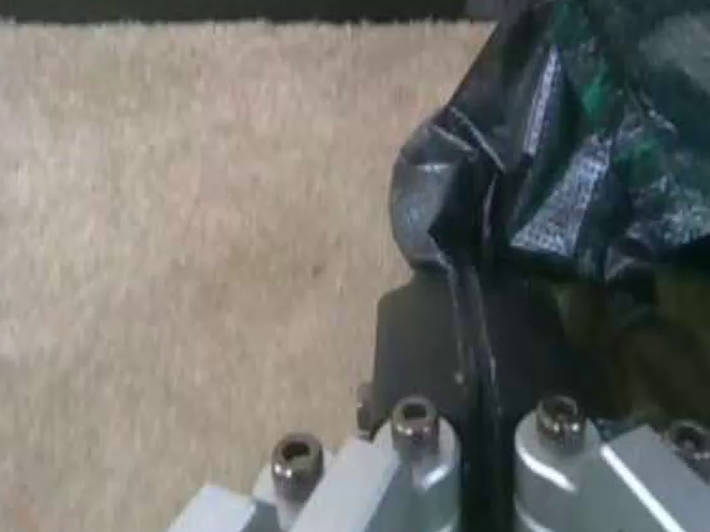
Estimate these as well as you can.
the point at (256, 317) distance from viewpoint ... 0.404 meters
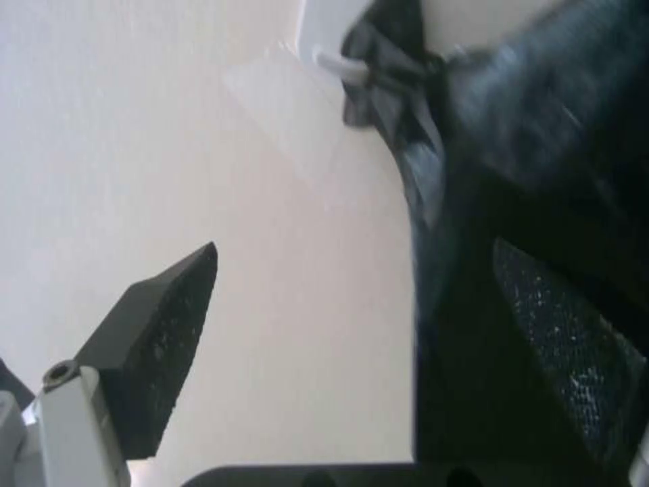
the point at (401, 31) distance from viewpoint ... 0.139 meters
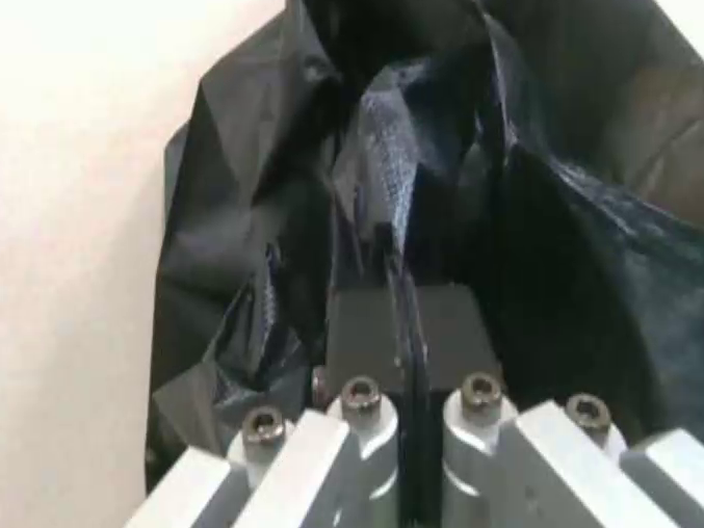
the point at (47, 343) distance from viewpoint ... 0.262 meters
